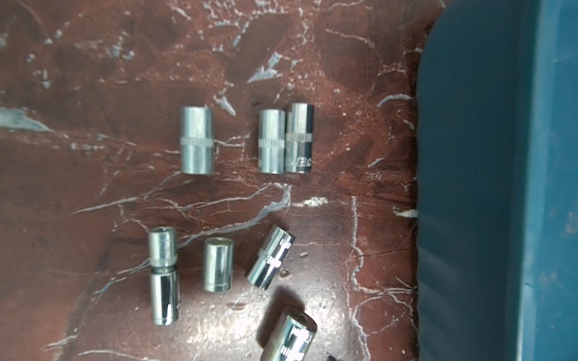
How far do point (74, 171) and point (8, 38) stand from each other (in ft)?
0.16

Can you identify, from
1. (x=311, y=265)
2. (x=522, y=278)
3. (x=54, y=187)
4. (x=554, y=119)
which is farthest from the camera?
(x=554, y=119)

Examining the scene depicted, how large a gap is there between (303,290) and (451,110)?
9.2 centimetres

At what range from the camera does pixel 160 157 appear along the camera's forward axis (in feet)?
0.39

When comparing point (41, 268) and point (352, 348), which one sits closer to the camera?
point (41, 268)

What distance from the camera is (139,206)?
0.385 ft

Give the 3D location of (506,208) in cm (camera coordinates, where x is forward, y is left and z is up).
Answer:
(8.8, -6.1, -0.8)

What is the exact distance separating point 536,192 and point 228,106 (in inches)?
4.07

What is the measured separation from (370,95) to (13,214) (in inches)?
6.04

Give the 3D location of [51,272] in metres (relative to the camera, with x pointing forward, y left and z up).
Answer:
(0.110, 0.096, -0.035)

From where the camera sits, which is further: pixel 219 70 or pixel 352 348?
pixel 352 348

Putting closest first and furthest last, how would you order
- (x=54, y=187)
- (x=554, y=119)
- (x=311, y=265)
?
(x=54, y=187) < (x=311, y=265) < (x=554, y=119)

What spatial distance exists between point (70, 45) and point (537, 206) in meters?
0.16

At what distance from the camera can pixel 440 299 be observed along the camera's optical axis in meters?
0.12

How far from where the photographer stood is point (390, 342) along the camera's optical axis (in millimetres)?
152

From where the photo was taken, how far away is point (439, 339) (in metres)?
0.13

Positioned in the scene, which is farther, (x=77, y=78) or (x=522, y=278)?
(x=77, y=78)

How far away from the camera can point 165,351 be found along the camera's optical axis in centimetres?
12.4

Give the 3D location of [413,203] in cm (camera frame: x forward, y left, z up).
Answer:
(14.9, -6.0, -1.1)

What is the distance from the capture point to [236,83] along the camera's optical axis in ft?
0.41

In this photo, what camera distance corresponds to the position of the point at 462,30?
0.354ft

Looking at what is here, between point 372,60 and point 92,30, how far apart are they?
0.371 feet

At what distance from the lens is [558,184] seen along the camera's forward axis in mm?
167
